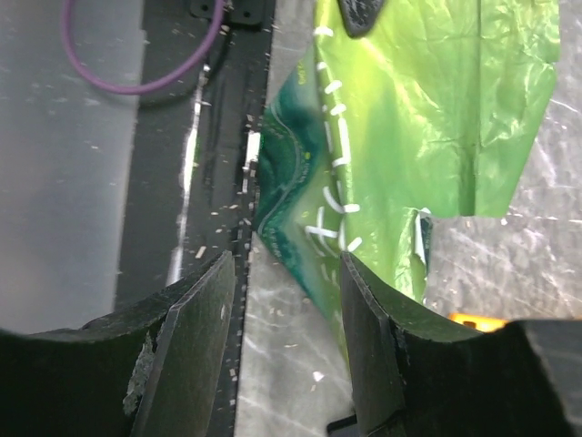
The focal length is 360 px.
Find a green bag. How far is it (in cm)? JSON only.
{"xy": [405, 123], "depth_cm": 18.8}
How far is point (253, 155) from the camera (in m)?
0.344
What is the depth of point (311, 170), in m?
0.210
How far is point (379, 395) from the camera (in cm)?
7.4
